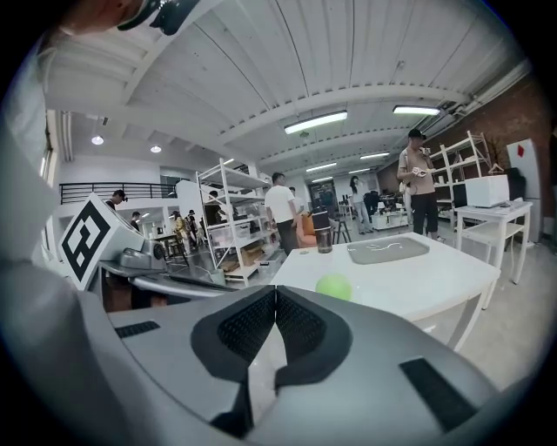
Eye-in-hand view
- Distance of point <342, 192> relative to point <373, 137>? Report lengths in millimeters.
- 2673mm
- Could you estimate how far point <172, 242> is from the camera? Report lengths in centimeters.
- 368.8cm
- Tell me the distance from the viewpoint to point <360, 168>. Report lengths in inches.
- 194.6in
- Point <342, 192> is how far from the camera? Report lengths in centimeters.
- 533.8cm
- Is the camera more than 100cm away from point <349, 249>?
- no
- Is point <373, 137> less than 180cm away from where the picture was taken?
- no
